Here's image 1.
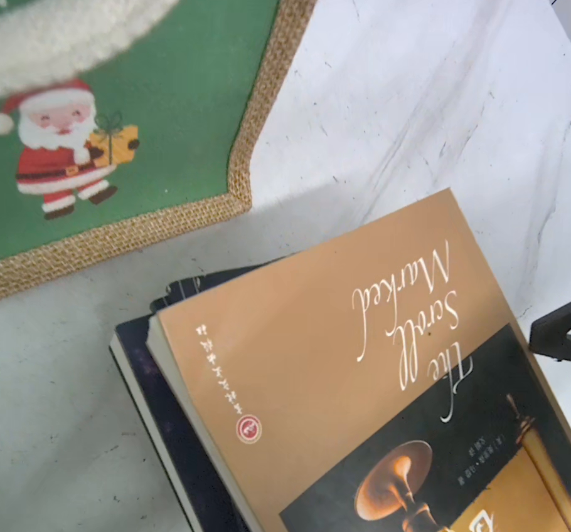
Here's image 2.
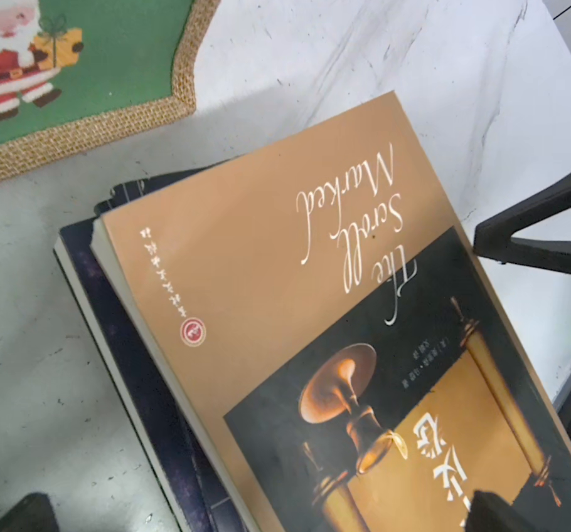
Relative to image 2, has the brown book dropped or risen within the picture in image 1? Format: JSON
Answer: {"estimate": "dropped"}
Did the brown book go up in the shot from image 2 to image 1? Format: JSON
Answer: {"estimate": "no"}
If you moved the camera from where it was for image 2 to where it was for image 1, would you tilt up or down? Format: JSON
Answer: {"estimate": "up"}
